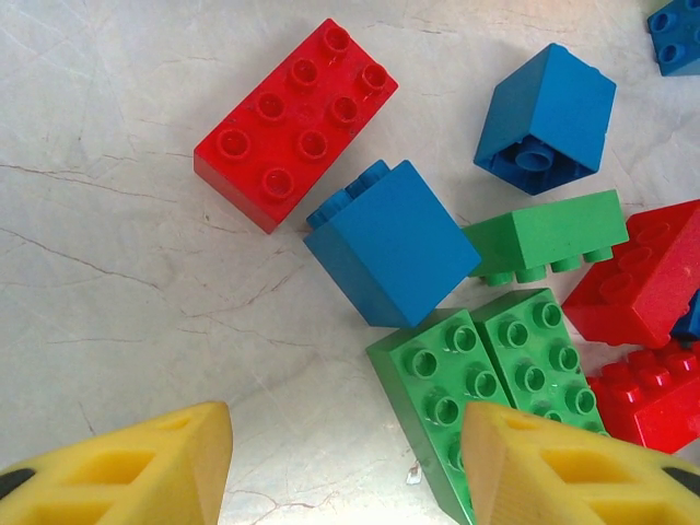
If the small blue studded plastic brick at (674, 24) marks the destination, how far should the blue lego at (385, 237) travel left/right, up/down and forward/back as the camera sees it?
right: 14.7 centimetres / up: 10.8 centimetres / forward: 8.5 centimetres
Robot gripper fingers open to 2 centimetres: is the blue lego at (385, 237) too wide to fit between them?
yes
the spot where the blue lego at (385, 237) is: what camera-relative move (left/right, up/down, forward/back) gets the red lego at (264, 158) there?
right: 3.5 centimetres / down: 2.3 centimetres / back: 0.3 centimetres
